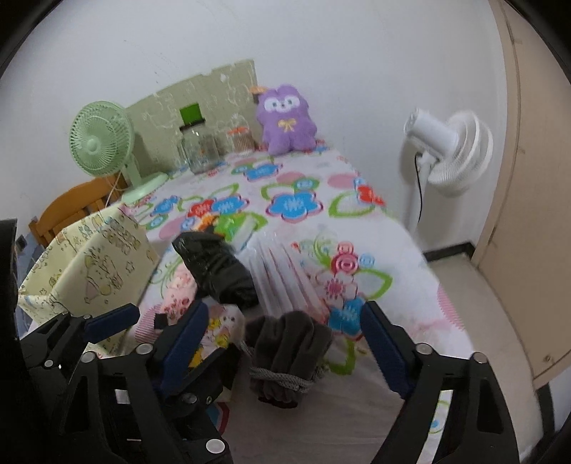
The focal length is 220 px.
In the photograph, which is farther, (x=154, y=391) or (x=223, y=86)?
(x=223, y=86)

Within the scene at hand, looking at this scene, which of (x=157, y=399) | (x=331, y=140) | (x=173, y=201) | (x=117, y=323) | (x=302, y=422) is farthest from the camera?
(x=331, y=140)

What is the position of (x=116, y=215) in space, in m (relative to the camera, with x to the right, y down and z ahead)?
(-0.189, -0.034, 0.195)

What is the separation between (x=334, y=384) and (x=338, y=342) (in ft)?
0.112

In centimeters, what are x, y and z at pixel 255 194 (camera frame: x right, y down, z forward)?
(-4.8, -8.5, 36.2)

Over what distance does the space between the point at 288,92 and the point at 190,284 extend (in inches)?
21.53

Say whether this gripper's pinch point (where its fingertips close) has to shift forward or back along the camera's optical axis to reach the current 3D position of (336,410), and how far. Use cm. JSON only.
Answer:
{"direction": "back", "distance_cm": 1.8}

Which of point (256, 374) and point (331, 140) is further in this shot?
point (331, 140)

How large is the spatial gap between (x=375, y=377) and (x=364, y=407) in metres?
0.023

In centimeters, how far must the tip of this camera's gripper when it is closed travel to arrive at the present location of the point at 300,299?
3.4

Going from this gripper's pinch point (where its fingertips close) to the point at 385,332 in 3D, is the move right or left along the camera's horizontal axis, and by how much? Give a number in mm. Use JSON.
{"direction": "right", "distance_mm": 42}

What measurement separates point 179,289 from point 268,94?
54.8 cm

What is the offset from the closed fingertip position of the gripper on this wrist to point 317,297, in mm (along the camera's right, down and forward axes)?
(25, 5, 37)

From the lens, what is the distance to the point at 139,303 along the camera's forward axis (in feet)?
0.709

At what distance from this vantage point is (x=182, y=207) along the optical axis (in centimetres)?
38.6

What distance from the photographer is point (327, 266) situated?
21.2 centimetres

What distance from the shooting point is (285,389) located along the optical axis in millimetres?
103

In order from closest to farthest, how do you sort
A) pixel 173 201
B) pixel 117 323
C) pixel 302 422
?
pixel 302 422 → pixel 117 323 → pixel 173 201

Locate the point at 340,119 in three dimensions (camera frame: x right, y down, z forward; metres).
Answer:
(0.176, -0.389, 0.586)

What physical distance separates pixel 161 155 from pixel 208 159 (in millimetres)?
258

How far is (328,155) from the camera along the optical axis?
0.464 meters

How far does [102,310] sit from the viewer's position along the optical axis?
0.508ft

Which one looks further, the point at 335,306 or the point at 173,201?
the point at 173,201

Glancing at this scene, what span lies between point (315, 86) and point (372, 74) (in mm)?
193

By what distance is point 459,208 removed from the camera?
815 millimetres

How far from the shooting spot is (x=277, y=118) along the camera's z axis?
0.477 meters

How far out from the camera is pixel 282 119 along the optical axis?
47.5cm
